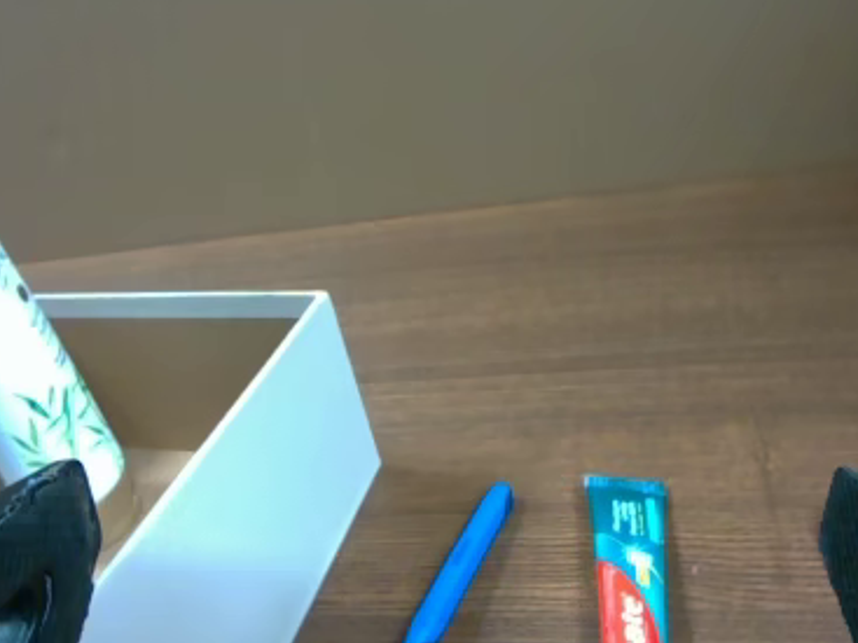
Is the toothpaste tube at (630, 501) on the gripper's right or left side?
right
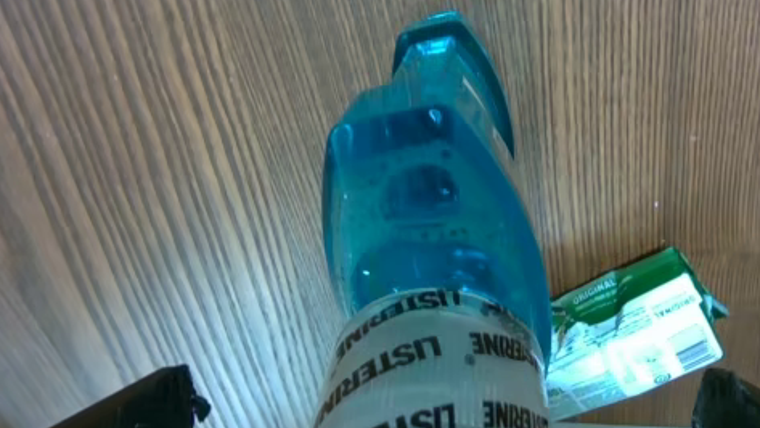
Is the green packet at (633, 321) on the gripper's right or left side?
right
